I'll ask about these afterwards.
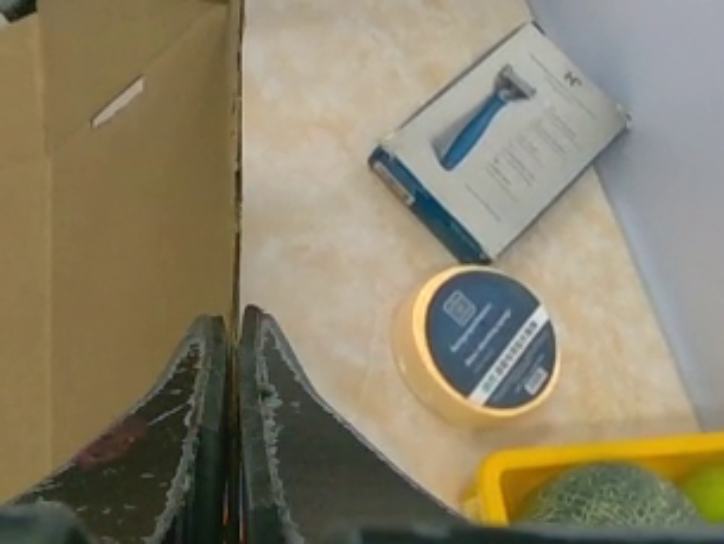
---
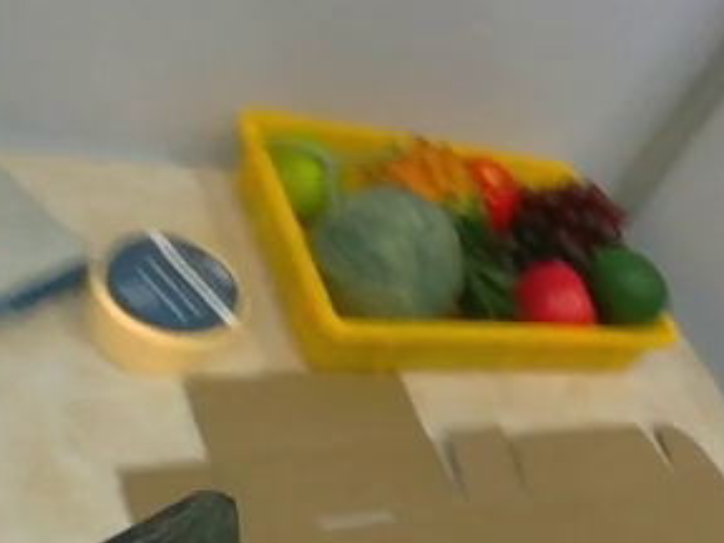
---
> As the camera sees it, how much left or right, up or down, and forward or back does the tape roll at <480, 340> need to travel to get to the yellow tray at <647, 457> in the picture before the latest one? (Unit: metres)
0.099 metres to the right; 0.070 metres down; 0.027 metres back
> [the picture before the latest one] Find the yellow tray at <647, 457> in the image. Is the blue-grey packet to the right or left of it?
Left
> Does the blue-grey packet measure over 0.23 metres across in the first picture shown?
Nope
